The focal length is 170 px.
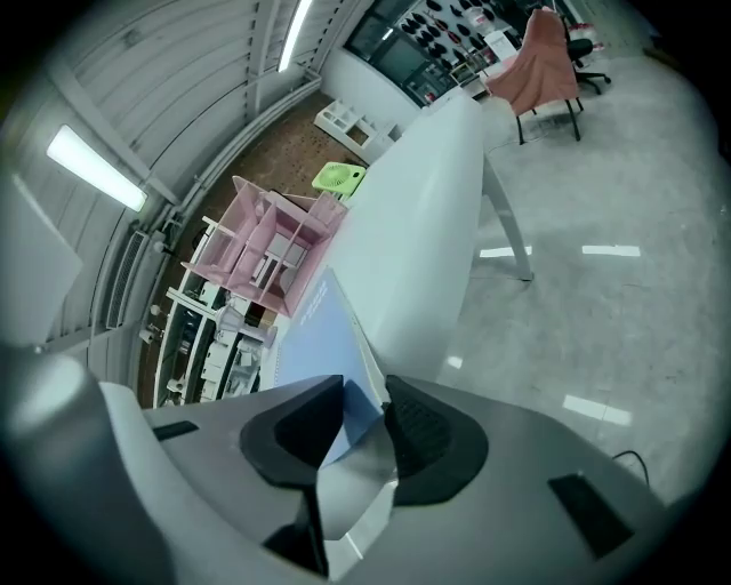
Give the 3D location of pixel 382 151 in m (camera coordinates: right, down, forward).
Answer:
(0.360, -2.724, 2.766)

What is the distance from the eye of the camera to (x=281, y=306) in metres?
0.413

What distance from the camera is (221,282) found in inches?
12.18

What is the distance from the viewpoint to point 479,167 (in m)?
0.166

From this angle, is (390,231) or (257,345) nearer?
(390,231)

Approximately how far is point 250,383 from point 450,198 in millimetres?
2740

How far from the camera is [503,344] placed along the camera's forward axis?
0.693 m

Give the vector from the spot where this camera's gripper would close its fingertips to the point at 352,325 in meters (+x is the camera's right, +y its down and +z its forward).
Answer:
(-0.002, -0.025, 0.036)

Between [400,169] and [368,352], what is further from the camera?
[400,169]

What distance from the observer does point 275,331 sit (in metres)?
0.481

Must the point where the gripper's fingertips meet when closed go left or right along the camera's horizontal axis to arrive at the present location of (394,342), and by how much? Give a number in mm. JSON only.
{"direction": "right", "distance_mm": 28}

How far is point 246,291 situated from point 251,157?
11.082ft

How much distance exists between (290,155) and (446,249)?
144.74 inches

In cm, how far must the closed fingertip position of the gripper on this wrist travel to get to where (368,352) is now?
1.7

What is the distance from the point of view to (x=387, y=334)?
0.379ft

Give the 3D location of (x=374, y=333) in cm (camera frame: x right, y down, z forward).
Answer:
(0.8, 3.0, 12.2)

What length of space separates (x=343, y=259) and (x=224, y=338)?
8.001 feet

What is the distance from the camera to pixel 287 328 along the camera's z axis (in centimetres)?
39.0

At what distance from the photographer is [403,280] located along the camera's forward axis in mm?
127

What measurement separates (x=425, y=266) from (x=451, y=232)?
0.150ft

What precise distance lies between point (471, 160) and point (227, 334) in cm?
261.2

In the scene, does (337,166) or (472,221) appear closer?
(472,221)

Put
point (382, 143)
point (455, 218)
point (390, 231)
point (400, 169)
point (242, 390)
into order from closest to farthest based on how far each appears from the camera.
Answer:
point (455, 218) → point (390, 231) → point (400, 169) → point (242, 390) → point (382, 143)

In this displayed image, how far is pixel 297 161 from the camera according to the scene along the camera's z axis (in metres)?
2.579

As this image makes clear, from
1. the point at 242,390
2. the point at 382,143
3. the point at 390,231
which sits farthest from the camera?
the point at 382,143

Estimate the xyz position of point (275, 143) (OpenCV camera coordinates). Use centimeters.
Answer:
(-158.5, -269.8, 232.7)

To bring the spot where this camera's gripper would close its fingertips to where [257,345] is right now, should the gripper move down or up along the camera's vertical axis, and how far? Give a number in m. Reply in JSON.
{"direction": "down", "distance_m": 0.645}
